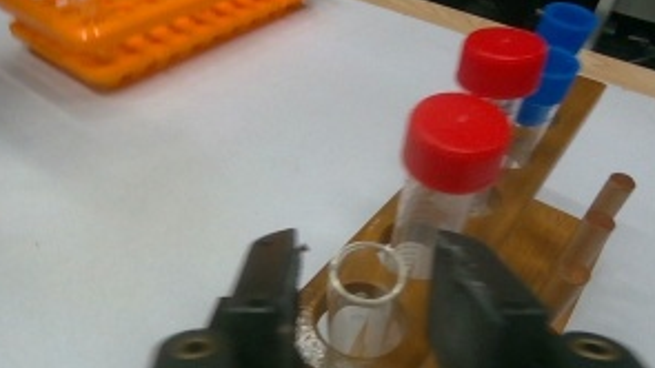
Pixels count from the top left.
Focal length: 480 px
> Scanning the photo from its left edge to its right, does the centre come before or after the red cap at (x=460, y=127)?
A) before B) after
A)
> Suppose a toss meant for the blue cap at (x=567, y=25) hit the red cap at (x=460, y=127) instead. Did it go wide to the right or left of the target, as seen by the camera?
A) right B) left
B)
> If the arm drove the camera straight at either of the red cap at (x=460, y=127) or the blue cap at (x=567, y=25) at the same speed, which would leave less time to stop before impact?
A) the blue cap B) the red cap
B)
